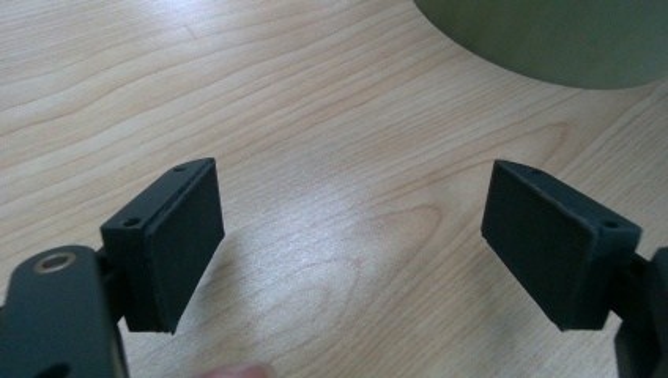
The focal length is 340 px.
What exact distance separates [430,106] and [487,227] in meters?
0.06

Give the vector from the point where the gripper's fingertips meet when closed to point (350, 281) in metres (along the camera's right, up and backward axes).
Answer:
(0.001, -0.034, -0.001)

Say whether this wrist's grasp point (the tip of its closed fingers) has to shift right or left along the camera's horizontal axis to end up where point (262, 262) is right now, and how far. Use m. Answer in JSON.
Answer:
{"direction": "left", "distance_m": 0.028}

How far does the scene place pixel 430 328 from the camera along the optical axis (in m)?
0.10

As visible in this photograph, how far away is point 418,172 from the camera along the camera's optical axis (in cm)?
13.2

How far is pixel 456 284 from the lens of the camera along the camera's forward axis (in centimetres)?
11.1

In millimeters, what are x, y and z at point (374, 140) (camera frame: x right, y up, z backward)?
(16, 19, -139)

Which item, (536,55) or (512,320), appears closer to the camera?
(512,320)

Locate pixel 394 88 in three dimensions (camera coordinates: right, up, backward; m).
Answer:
(0.027, 0.045, -0.155)

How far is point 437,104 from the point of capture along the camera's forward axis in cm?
15.2

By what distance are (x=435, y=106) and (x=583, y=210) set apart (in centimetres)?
9.0

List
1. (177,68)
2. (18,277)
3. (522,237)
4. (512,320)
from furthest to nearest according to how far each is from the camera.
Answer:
(177,68) > (512,320) > (522,237) > (18,277)

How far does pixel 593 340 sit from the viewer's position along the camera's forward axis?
105 mm

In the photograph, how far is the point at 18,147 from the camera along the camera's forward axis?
125 millimetres

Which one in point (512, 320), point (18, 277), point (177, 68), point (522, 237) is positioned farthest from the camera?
point (177, 68)

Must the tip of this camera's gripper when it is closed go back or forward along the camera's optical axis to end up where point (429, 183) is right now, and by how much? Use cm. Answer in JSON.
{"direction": "forward", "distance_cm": 2.3}

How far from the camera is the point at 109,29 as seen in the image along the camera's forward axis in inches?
6.34

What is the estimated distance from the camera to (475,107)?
15.2 centimetres

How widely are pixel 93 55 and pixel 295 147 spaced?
0.339 feet

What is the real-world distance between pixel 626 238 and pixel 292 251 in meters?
0.09

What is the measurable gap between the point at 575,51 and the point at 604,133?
38mm

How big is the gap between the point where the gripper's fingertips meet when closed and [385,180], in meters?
0.03

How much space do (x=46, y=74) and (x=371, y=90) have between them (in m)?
0.14

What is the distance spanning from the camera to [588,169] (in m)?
0.14

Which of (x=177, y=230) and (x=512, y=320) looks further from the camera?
(x=512, y=320)

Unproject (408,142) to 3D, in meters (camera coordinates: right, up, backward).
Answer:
(0.031, 0.019, -0.139)

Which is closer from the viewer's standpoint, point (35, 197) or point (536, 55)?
point (35, 197)
